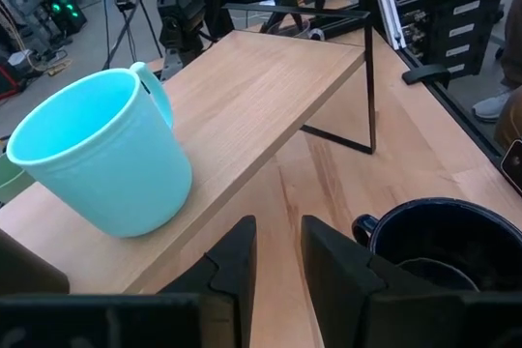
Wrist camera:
Q: Would the cyan mug at [95, 145] remain out ahead of the end effector after it moves 0.1 metres forward?
A: No.
Q: Say whether the thin dark bracket at [348, 14] is less than 0.1 metres from the pincer tips.
A: No.
Q: From the wrist cam's point of view, where is the black cup at [443, 232] relative to the gripper's aim, horizontally and vertically (meters)?
A: Just 0.149 metres right and 0.076 metres down.
Q: Given the gripper's current pointing direction, how far ahead of the fingertips is the black cup at [443, 232] (meters)?
A: 0.131 metres in the pointing direction.
Q: How far apart sideways are the gripper tips and the cyan mug at [95, 145], and in what direction (meters)?
A: 0.090 metres left, approximately.
